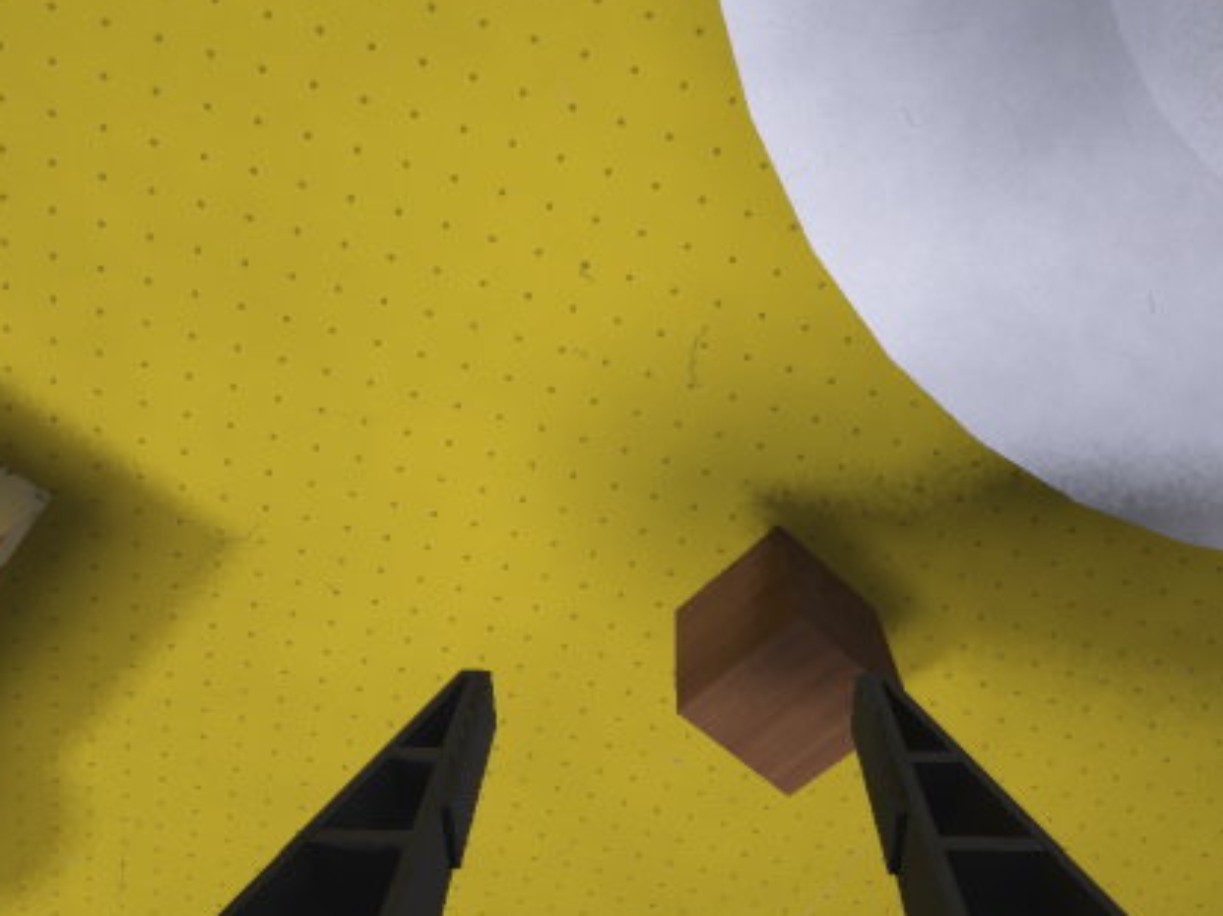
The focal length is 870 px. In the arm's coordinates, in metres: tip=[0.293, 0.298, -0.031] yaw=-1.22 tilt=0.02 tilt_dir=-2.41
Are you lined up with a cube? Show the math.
Cube: at (778, 660)
Spot straight below the gripper: (670, 466)
Offset right in the image: about 0.019 m
Offset up in the image: about -0.022 m
Image right, in the arm's axes = (cos(yaw), sin(yaw)) = (cos(-1.22), sin(-1.22)) = (0.344, -0.939)
Image up, in the arm's axes = (-sin(yaw), cos(yaw)) = (0.939, 0.344)
Move = offset right * image right + offset up * image up = 0.019 * (0.344, -0.939) + (-0.022) * (0.939, 0.344) = (-0.014, -0.025) m
Target = tip + move = (0.293, 0.298) + (-0.014, -0.025) = (0.279, 0.273) m
Length of the move = sqrt((-0.014)^2 + (-0.025)^2) = 0.029 m
Lined up (within 0.02 m)? 0.029 >= 0.02, so no
